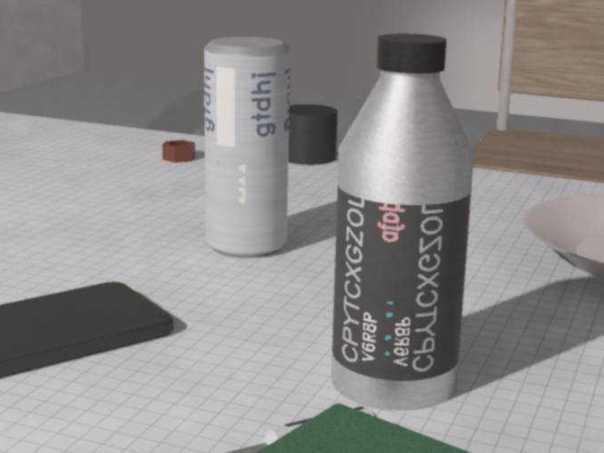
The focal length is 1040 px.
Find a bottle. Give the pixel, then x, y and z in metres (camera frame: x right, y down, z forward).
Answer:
[402, 235], at (0.043, 0.004, 0.448)

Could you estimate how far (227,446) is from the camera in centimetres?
44.2

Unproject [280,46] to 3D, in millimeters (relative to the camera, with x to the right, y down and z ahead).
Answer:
(-13, -110, 634)

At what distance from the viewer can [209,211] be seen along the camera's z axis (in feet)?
2.17

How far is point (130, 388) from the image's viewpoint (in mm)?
490

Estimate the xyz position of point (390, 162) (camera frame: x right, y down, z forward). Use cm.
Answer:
(3.8, -2.7, 44.1)

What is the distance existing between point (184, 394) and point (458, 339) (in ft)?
0.43

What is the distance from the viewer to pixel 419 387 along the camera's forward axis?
1.550ft

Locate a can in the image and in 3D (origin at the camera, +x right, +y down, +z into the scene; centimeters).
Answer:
[246, 145], at (-3.4, -5.0, 63.6)

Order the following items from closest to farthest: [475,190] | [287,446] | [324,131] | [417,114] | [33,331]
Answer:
[287,446], [417,114], [33,331], [475,190], [324,131]

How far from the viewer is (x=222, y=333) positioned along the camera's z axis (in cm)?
55.3

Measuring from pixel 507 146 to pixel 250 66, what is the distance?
198.9 centimetres

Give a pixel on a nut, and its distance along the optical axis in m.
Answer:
[178,151], 0.882 m

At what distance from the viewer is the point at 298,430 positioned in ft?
1.31

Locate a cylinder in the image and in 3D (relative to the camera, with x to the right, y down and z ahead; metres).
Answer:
(312,134), at (0.009, -0.078, 0.879)

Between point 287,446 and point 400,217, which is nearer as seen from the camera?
point 287,446

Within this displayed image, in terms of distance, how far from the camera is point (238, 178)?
0.64 m

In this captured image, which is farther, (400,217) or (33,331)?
(33,331)

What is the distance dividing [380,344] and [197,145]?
514 millimetres

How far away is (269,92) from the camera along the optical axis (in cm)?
63.0
